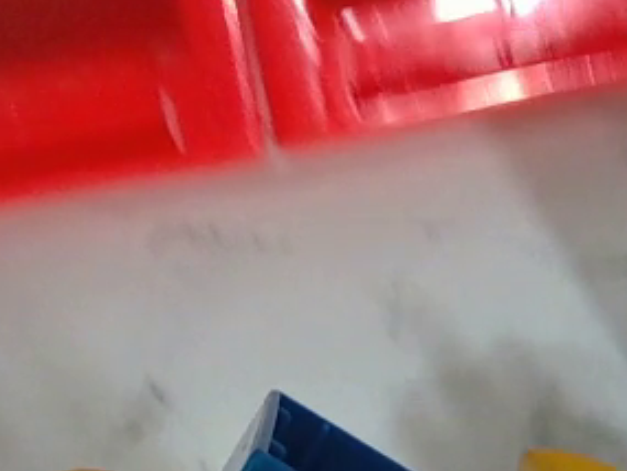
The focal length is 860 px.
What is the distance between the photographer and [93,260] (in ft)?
0.613

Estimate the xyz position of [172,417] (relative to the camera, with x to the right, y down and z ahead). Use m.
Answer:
(-0.030, 0.039, 0.182)

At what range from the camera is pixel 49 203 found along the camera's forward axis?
0.188 meters

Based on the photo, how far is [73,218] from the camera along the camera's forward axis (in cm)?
18.8

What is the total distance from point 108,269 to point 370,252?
0.057 m

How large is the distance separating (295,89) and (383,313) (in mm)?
58

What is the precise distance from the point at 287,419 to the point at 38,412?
0.331 ft

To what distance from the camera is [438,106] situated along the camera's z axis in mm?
161

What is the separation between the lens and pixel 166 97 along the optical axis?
15.1 cm

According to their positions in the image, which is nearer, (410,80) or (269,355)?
(410,80)

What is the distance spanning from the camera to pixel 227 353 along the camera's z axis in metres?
0.184

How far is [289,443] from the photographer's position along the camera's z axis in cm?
9.6

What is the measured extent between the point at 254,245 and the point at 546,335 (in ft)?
0.216

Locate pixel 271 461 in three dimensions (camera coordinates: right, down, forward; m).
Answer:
(-0.004, 0.020, 0.075)

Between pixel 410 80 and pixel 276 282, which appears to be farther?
pixel 276 282

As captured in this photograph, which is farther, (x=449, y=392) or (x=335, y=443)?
(x=449, y=392)

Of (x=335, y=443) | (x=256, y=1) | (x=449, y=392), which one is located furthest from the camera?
(x=449, y=392)

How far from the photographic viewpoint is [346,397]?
183 mm

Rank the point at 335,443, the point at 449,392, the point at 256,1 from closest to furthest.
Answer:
1. the point at 335,443
2. the point at 256,1
3. the point at 449,392

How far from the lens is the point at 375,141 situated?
0.191 metres

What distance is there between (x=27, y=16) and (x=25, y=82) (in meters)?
0.054

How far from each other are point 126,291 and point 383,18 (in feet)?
0.267

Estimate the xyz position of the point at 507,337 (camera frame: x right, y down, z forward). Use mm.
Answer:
(41, 22, 185)
